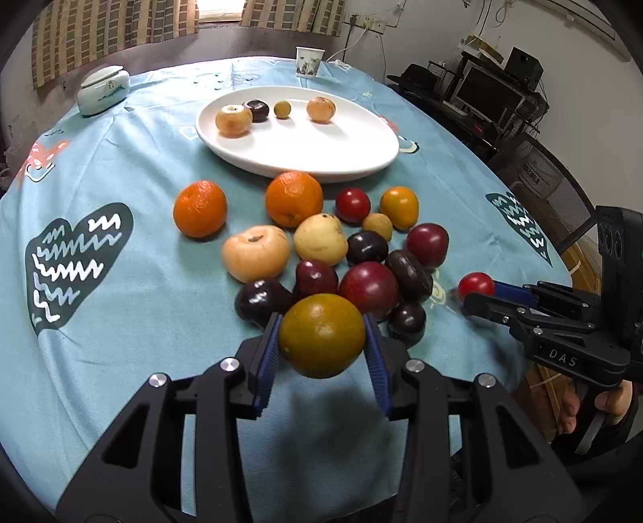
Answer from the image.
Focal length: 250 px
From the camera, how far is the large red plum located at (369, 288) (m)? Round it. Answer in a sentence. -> The large red plum located at (369, 288) sits 0.15 m from the camera.
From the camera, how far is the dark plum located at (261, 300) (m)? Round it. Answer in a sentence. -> The dark plum located at (261, 300) sits 0.13 m from the camera.
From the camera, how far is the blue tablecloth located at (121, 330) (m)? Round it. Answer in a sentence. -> The blue tablecloth located at (121, 330) sits 0.12 m from the camera.
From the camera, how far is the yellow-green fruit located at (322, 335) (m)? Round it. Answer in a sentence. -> The yellow-green fruit located at (322, 335) sits 0.09 m from the camera.
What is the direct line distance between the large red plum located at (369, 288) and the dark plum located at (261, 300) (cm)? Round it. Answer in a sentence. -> Going straight from the large red plum located at (369, 288) to the dark plum located at (261, 300) covers 6 cm.
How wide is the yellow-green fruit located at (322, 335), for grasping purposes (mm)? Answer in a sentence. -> Measured across, the yellow-green fruit located at (322, 335) comes to 37 mm.
